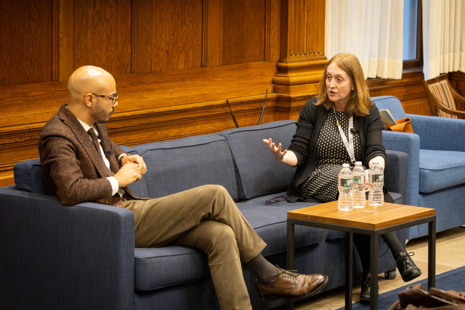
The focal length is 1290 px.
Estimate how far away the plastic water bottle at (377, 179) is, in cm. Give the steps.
Edge pixels: (376, 159), (376, 206)
Real span ≈ 22.1 cm
Span in the image = 206 - 159 = 47 px
Depth = focal length · real span / span in the image = 1290 · 22.1 / 47 = 606.6 cm
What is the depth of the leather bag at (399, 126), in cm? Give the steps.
Edge pixels: (385, 129), (413, 132)
Real span ≈ 18.8 cm
Span in the image = √((413 - 385)² + (132 - 129)²) = 28 px
Depth = focal length · real span / span in the image = 1290 · 18.8 / 28 = 866.1 cm
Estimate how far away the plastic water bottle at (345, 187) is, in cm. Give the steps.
Edge pixels: (345, 163), (345, 211)
Real span ≈ 21.9 cm
Span in the image = 211 - 163 = 48 px
Depth = focal length · real span / span in the image = 1290 · 21.9 / 48 = 588.6 cm
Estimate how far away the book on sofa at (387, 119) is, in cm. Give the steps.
Edge pixels: (380, 109), (389, 127)
Real span ≈ 13.2 cm
Span in the image = √((389 - 380)² + (127 - 109)²) = 20 px
Depth = focal length · real span / span in the image = 1290 · 13.2 / 20 = 851.4 cm
